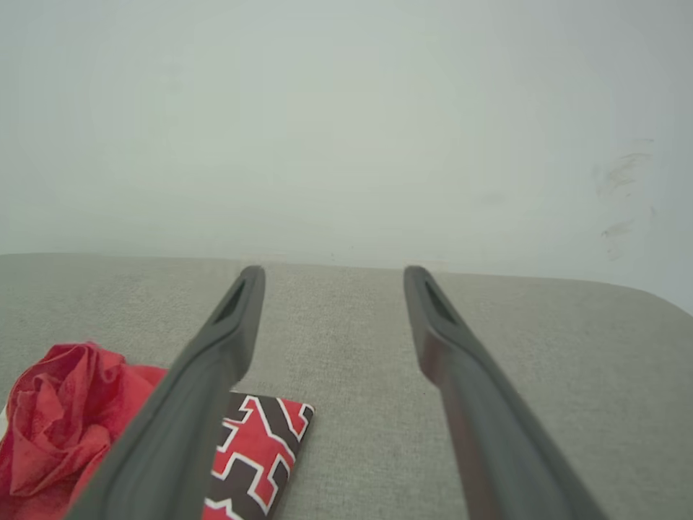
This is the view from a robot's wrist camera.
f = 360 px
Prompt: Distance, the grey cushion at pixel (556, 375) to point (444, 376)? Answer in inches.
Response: 11 inches

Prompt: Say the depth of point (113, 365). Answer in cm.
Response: 26 centimetres

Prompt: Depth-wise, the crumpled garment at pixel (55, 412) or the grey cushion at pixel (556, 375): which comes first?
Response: the crumpled garment

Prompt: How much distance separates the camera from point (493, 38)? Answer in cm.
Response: 51 centimetres

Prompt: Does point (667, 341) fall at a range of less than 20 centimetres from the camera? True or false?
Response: false

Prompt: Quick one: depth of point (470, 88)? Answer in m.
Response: 0.54 metres

